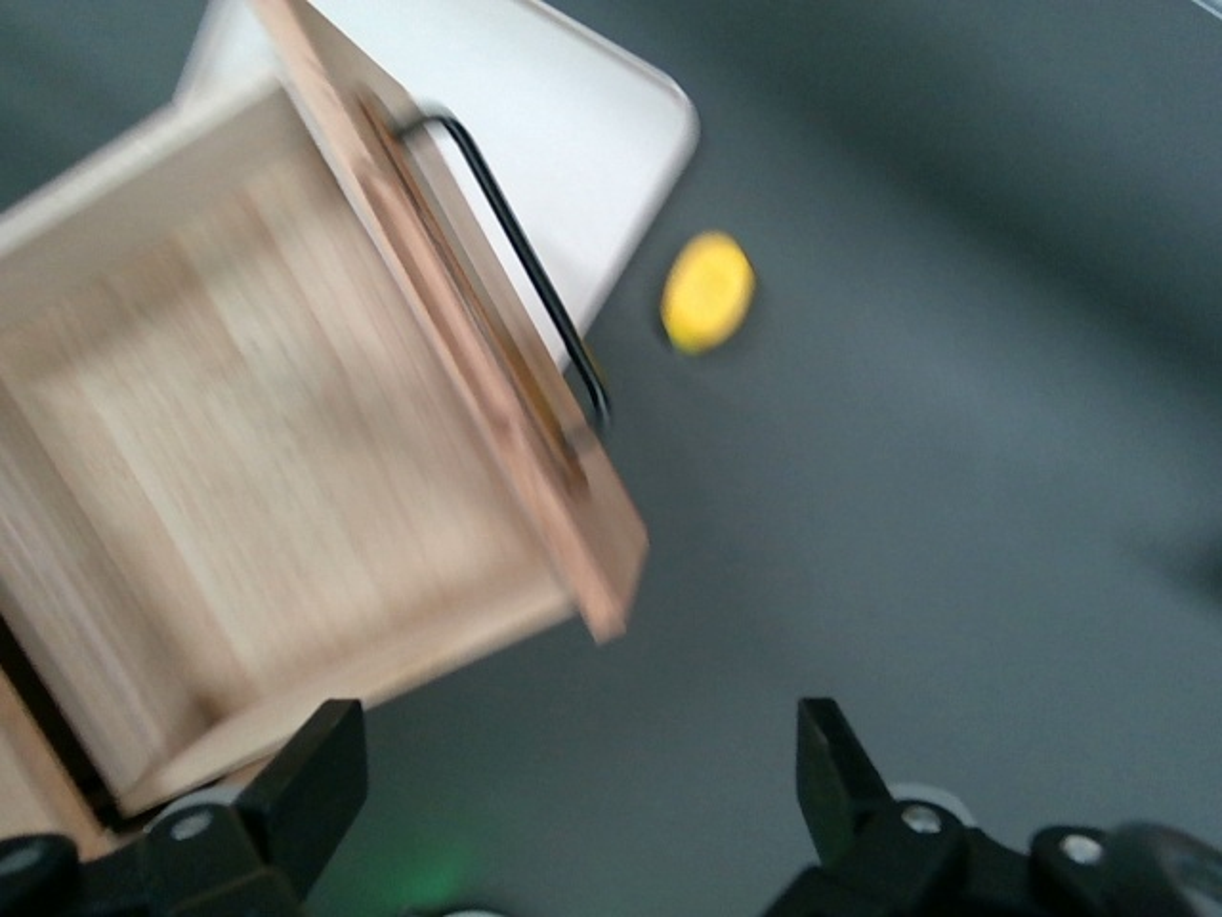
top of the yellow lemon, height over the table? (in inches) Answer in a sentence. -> Its top is 1.5 inches up.
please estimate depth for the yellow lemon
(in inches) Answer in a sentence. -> It's 21.3 inches away.
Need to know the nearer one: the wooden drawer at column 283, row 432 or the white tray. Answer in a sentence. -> The wooden drawer is closest.
